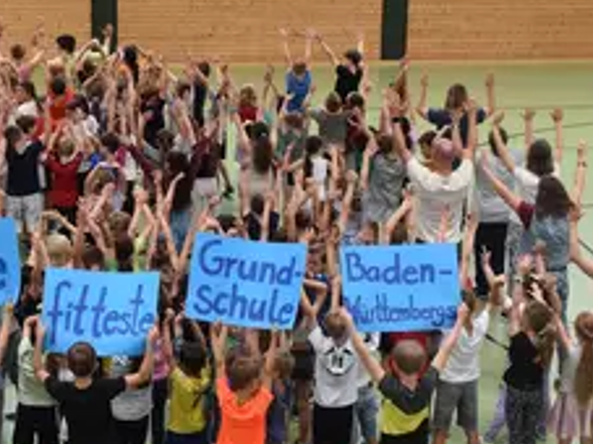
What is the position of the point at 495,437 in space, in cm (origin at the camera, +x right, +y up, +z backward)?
(150, -165, -993)

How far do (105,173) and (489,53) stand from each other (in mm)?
17449

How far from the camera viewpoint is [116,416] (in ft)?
26.8

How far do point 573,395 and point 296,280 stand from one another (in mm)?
2277

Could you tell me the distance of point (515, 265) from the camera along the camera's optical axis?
12.0 meters

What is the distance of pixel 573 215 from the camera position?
1053 cm

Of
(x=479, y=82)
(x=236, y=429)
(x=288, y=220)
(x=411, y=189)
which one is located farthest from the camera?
(x=479, y=82)

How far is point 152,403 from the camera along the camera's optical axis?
8552mm

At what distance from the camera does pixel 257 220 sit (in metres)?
10.9

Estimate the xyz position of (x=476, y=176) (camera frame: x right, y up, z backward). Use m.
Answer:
(1.67, 0.43, -12.13)

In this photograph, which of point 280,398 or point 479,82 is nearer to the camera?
point 280,398

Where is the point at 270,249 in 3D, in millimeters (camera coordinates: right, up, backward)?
(-170, -175, -8019)

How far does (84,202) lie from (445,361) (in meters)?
3.40

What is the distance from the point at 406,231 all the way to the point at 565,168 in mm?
8861

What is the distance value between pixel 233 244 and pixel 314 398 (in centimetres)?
129

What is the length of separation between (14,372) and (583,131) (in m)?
14.2

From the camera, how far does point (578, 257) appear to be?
10.1 metres

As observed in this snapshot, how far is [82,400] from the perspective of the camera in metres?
7.48

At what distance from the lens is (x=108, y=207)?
1104cm

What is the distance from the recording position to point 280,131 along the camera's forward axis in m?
14.2

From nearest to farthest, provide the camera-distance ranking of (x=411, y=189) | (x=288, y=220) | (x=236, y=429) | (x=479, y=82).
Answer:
(x=236, y=429)
(x=288, y=220)
(x=411, y=189)
(x=479, y=82)

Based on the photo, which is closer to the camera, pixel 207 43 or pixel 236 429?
pixel 236 429
